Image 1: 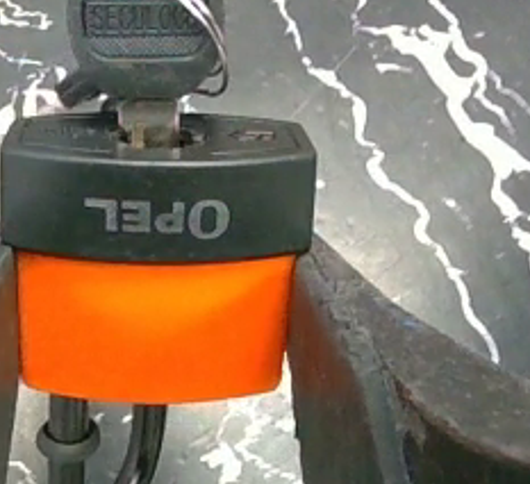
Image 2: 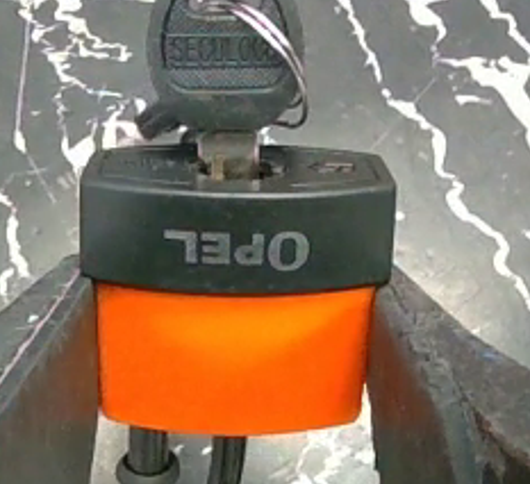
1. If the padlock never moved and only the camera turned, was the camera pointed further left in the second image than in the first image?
yes
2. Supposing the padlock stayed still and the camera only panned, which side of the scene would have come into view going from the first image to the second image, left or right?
left
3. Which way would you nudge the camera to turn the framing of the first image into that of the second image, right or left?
left
